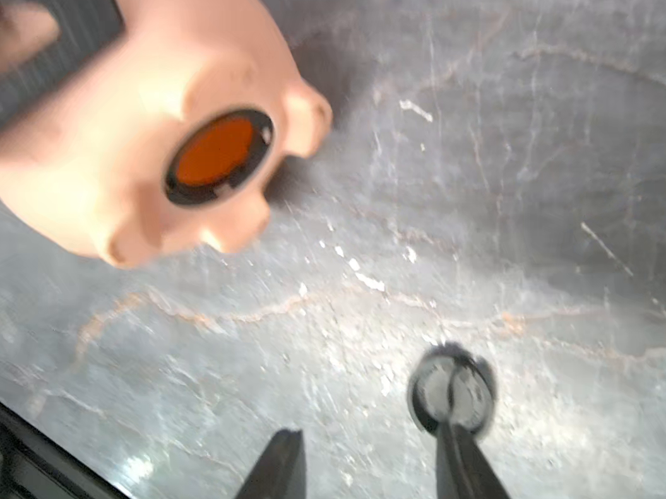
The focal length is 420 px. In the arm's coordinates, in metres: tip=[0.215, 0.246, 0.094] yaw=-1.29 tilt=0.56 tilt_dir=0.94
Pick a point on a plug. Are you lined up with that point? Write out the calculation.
Plug: at (452, 385)
Going straight down, the gripper lands at: (459, 329)
Error right in the image ≈ -0.003 m
Error up in the image ≈ -0.023 m
Image right, in the arm's axes = (cos(yaw), sin(yaw)) = (cos(-1.29), sin(-1.29)) = (0.277, -0.961)
Image up, in the arm's axes = (-sin(yaw), cos(yaw)) = (0.961, 0.277)
Move = error right × image right + error up × image up = -0.003 × (0.277, -0.961) + (-0.023) × (0.961, 0.277) = (-0.023, -0.003) m
Target = tip + move = (0.215, 0.246) + (-0.023, -0.003) = (0.192, 0.243) m
Distance to move = √((-0.023)² + (-0.003)²) = 0.023 m
Lined up (within 0.02 m)? 0.023 ≥ 0.02, so no
